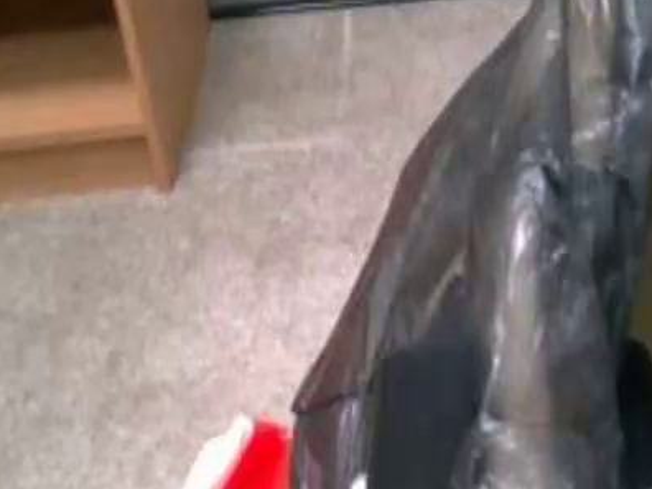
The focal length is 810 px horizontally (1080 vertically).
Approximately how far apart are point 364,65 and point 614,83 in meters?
1.00

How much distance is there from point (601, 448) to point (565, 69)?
0.147 feet

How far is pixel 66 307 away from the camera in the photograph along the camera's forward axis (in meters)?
0.86

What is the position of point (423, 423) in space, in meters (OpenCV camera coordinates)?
(0.014, 0.019, 0.116)

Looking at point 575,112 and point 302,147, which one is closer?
point 575,112

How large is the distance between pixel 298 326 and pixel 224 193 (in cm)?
20.6

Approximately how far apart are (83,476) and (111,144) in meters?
0.34

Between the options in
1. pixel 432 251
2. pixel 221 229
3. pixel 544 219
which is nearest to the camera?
pixel 544 219

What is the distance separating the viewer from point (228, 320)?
819mm

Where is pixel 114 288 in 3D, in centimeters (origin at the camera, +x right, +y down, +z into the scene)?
(-21.2, 3.6, 86.8)

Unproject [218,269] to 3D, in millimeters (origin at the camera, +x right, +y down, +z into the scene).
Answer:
(-108, 20, 869)

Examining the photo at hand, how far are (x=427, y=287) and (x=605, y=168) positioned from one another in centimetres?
4.0

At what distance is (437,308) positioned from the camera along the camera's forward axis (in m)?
0.14

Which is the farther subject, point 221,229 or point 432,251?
point 221,229

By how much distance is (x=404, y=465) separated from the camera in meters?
0.11

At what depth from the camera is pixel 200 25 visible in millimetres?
1143

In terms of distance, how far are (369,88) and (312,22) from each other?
16.9cm

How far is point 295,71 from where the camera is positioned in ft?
3.64

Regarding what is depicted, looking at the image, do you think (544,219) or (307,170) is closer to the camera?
(544,219)

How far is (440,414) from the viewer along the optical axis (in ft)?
0.38

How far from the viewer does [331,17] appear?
119.7cm

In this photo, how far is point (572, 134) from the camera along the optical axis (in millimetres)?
117

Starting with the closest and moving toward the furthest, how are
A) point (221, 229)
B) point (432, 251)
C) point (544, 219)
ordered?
point (544, 219), point (432, 251), point (221, 229)
